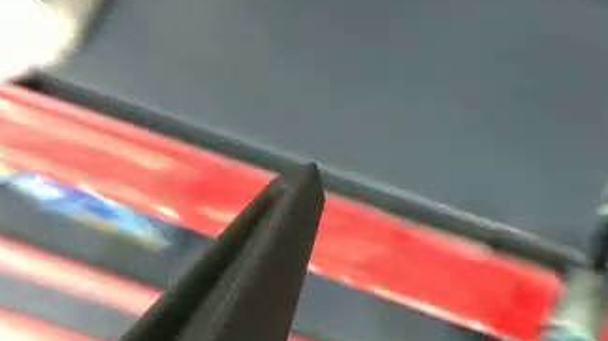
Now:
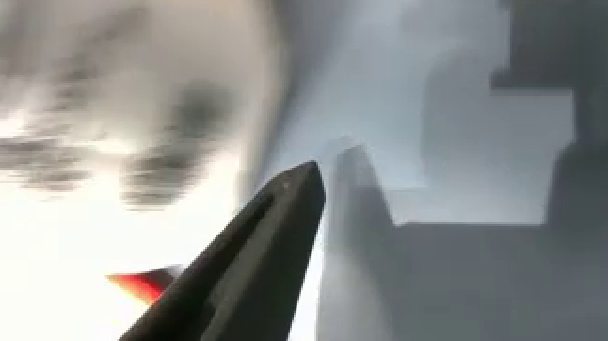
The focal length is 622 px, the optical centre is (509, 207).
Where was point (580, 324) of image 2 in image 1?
[280, 50]
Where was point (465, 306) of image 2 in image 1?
[215, 51]
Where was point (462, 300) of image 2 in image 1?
[212, 49]
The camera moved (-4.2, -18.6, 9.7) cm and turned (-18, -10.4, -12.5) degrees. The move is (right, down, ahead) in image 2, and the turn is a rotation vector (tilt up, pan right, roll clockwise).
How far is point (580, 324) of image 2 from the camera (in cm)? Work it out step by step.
Match in image 1: (280, 50)
Lens distortion: small
With the camera's turn undone = (280, 50) rotated by (18, 10.4, 12.5) degrees = (442, -210)
Shift in y = -210 - 324 = -534 px
Pixels from centre = -210 - 207 = -417 px
Depth = (focal length · move down - pixels from centre · move ahead) / shift = (622 · (-18.6) - (-417) · 9.7) / (-534) = (-11569.2 - (-4044.9)) / (-534) = -7524.3 / (-534) = 14.1 cm
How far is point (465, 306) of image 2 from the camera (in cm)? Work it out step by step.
Match in image 1: (215, 51)
Lens distortion: small
With the camera's turn undone = (215, 51) rotated by (18, 10.4, 12.5) degrees = (375, -219)
Shift in y = -219 - 306 = -525 px
Pixels from centre = -219 - 207 = -426 px
Depth = (focal length · move down - pixels from centre · move ahead) / shift = (622 · (-18.6) - (-426) · 9.7) / (-525) = (-11569.2 - (-4132.2)) / (-525) = -7437 / (-525) = 14.2 cm
